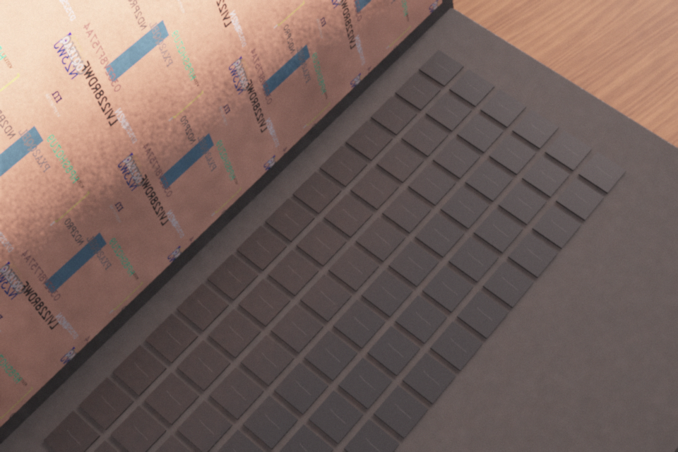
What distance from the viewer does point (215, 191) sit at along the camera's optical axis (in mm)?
424

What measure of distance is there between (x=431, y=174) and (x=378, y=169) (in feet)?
0.081

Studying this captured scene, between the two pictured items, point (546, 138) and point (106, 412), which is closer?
point (106, 412)

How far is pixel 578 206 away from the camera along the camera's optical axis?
1.467 ft

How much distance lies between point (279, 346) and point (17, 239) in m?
0.120

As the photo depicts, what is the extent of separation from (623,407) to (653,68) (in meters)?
0.191

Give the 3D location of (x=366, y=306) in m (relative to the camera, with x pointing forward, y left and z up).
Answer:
(0.424, -0.012, -0.035)

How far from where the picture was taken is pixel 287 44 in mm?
417

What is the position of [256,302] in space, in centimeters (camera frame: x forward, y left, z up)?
(42.3, 3.6, -3.3)

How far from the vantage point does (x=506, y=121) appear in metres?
0.470

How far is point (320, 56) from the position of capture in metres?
0.439

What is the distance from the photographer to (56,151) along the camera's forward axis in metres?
0.345

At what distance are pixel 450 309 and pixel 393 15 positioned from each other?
0.147 meters

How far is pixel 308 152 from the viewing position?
0.462 metres

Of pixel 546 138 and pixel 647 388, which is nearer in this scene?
pixel 647 388

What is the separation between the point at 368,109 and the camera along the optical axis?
474 mm

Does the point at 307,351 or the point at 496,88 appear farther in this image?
the point at 496,88
